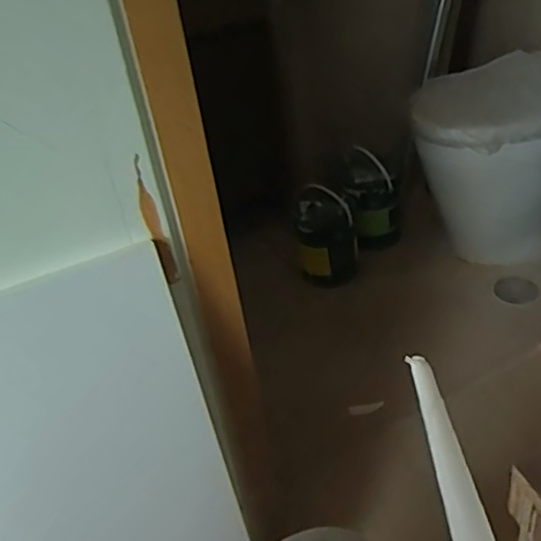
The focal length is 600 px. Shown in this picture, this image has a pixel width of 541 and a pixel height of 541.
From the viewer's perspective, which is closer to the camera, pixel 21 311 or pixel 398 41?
pixel 21 311

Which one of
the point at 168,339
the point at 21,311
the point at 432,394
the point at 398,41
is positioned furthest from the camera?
the point at 398,41

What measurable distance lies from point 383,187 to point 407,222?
0.168 metres

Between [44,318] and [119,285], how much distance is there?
0.076 m

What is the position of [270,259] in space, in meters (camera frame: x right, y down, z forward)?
(0.004, -0.033, 1.681)

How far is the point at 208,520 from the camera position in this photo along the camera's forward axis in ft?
2.652

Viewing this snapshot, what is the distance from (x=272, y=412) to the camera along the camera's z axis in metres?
1.524

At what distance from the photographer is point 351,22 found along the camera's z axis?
1562 mm

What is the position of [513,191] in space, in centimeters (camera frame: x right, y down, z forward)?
(58.3, -19.0, 137.6)

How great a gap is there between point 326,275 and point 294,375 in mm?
275

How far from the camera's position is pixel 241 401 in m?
0.762

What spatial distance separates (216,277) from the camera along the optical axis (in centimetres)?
65.8

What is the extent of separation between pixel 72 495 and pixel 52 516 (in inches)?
1.23

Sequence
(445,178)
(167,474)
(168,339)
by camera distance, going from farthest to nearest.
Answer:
(445,178)
(167,474)
(168,339)

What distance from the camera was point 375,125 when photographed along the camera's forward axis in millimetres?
1696

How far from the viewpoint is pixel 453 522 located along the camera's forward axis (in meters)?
0.197

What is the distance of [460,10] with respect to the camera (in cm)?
160.3

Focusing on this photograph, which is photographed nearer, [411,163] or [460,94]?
[460,94]

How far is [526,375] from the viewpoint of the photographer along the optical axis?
121.8cm

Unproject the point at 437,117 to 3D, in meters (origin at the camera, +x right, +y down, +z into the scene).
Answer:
(0.446, -0.411, 1.541)

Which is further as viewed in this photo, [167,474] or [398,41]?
[398,41]

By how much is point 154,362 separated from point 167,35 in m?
0.377

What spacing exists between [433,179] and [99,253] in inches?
40.12
